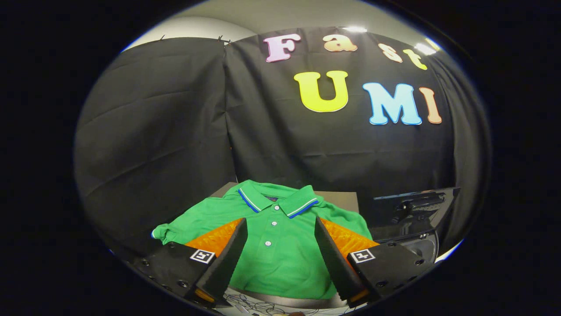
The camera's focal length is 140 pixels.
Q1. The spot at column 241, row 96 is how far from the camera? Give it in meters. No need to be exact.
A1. About 0.79 m from the camera.

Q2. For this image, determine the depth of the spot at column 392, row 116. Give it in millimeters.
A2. 623 mm, roughly.

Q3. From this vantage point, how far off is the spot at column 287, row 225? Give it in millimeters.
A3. The camera is 226 mm from the spot at column 287, row 225.

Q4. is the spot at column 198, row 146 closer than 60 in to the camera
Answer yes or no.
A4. yes

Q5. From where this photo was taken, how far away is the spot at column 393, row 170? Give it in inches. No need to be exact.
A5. Estimated at 28 in.

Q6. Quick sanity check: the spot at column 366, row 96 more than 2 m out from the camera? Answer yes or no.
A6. no

